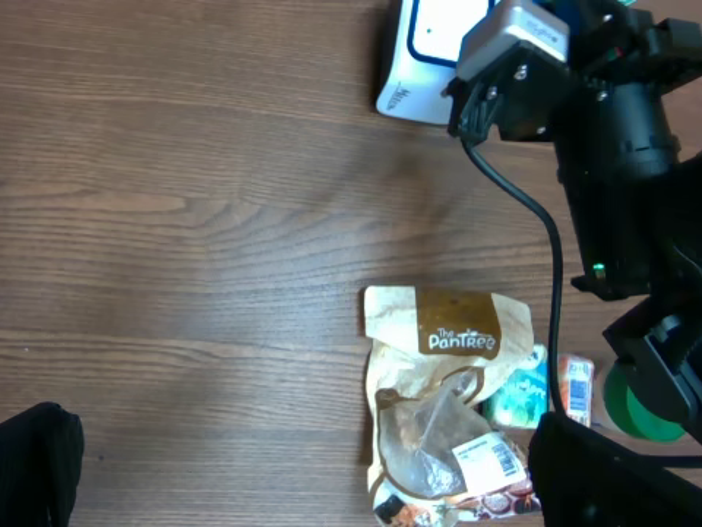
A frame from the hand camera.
L/R of the teal packet at pixel 518,398 w.r.t. gripper - Right.
the tan Panitree pouch at pixel 452,335 offset from gripper (L/R) - 13 centimeters right.
jaw tips to the scanner at pixel 419,62 forward along the approach axis - 37 centimeters.
the barcode label at pixel 489,463 alignment move from the gripper's centerline - 15 centimeters right and 23 centimeters down.
the scanner at pixel 419,62 sideways distance from gripper - 10 centimeters right.
